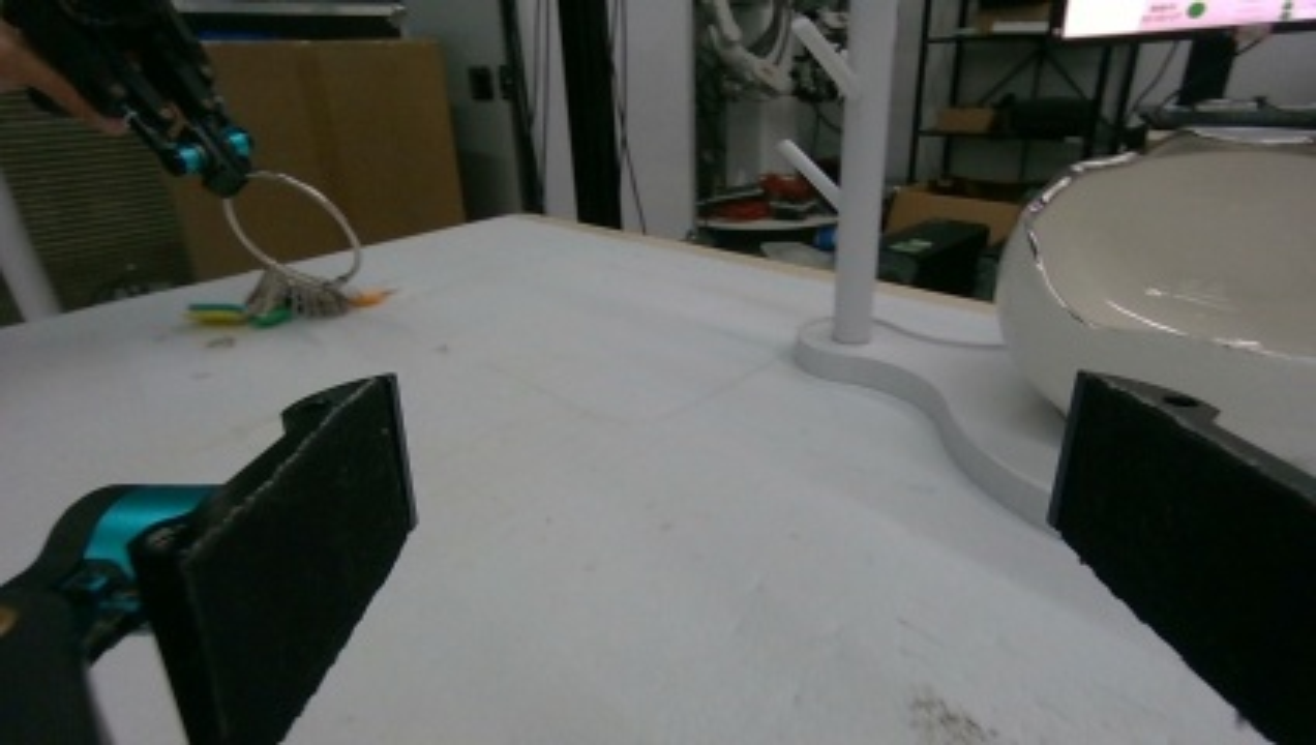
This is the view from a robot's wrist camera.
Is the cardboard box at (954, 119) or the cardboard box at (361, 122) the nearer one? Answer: The cardboard box at (361, 122), by the look of it.
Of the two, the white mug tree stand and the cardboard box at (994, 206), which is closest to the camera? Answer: The closer one is the white mug tree stand.
